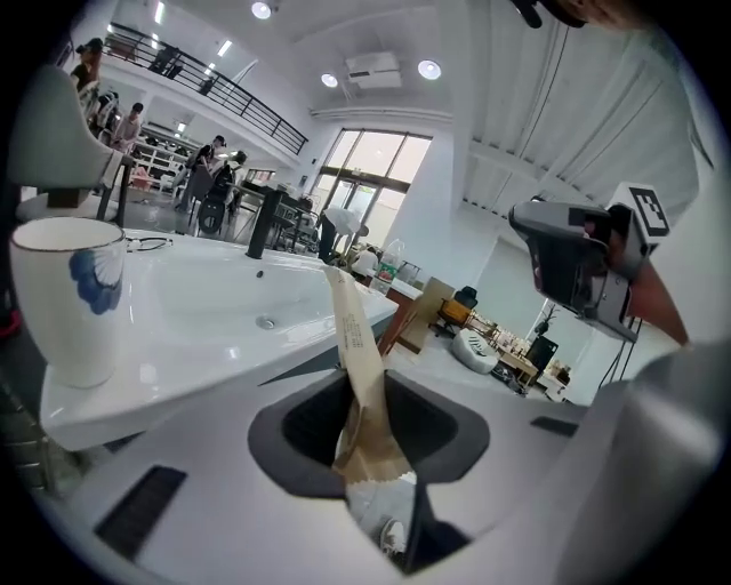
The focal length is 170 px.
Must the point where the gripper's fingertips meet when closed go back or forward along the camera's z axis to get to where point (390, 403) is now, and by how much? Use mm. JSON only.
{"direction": "back", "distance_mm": 22}

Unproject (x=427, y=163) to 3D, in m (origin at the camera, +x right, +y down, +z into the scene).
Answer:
(1.520, -3.080, 3.536)

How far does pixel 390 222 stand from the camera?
4.130 metres

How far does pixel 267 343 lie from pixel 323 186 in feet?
19.335

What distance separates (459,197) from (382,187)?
2048mm

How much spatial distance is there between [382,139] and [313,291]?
578.3cm

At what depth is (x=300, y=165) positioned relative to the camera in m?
4.826

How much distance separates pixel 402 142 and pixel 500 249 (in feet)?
12.697

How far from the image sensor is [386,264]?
1.730 ft

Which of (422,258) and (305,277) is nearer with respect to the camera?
(305,277)

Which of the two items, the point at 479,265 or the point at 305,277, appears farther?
the point at 479,265

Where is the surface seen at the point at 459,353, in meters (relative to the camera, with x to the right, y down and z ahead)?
(1.508, 1.025, 2.472)

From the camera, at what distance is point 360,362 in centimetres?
10.0

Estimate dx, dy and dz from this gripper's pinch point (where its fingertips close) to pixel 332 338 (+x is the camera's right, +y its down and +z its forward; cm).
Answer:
(-5.6, 2.0, 13.9)

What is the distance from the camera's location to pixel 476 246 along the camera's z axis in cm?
336.9

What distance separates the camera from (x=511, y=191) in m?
2.114

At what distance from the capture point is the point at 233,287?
1.138 feet

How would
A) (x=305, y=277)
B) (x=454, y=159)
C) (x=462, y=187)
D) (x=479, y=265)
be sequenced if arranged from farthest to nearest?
1. (x=479, y=265)
2. (x=462, y=187)
3. (x=454, y=159)
4. (x=305, y=277)

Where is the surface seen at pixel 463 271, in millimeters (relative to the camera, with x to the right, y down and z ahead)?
(2152, -407, 3499)

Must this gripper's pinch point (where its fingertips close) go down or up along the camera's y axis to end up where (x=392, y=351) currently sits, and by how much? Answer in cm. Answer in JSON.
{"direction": "down", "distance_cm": 66.2}

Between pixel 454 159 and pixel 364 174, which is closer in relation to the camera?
pixel 454 159

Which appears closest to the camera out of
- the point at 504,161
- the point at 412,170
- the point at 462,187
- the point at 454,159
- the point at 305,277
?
the point at 305,277

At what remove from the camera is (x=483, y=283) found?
11.180ft

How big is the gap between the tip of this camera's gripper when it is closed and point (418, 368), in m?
1.995

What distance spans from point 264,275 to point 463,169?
2957 millimetres

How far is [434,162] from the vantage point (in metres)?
3.472

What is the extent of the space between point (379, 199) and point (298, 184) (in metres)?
2.838
